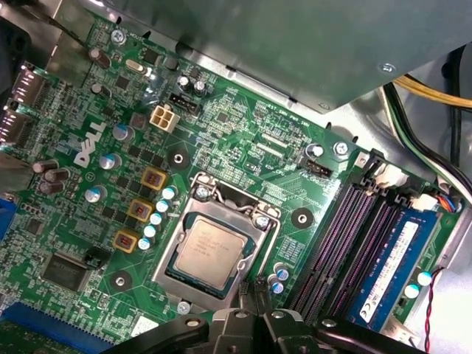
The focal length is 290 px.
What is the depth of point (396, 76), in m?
0.094
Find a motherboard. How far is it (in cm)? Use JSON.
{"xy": [179, 187], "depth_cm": 15.8}
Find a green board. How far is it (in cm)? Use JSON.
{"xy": [241, 139], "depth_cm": 15.9}
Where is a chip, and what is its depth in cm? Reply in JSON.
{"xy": [68, 273], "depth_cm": 15.7}
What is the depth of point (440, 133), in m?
0.171
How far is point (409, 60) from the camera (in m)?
0.082
